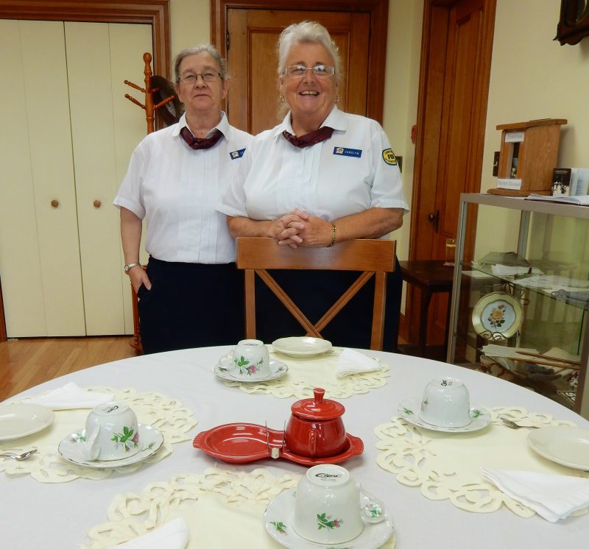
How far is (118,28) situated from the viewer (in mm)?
3322

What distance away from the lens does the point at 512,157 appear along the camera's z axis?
6.72 feet

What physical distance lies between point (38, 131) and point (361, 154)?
2.58 metres

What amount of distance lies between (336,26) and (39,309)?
8.99 ft

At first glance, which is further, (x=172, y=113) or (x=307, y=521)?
(x=172, y=113)

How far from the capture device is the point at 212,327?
203 centimetres

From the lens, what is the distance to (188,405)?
37.8 inches

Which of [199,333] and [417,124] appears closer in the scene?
[199,333]

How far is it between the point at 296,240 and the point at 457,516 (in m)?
0.94

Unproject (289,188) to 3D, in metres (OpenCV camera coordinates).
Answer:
(-0.02, -0.27, 1.67)

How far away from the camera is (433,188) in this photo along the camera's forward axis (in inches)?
131

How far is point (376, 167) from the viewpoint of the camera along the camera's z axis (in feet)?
5.59

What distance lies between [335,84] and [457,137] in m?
1.49

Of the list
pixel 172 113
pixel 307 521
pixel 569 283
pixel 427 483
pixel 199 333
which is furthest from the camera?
pixel 172 113

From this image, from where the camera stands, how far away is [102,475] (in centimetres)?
73

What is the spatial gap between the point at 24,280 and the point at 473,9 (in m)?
3.24

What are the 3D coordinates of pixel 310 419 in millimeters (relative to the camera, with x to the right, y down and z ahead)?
(23, 206, 751)

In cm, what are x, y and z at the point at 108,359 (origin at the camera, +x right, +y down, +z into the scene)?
(-116, 53, 328)

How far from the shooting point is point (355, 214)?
1666 millimetres

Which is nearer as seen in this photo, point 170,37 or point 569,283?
point 569,283

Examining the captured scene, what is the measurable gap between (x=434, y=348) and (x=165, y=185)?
1.97 meters

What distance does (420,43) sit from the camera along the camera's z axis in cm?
327

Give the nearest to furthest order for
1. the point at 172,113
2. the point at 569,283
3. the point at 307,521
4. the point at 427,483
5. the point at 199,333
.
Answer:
the point at 307,521 → the point at 427,483 → the point at 569,283 → the point at 199,333 → the point at 172,113
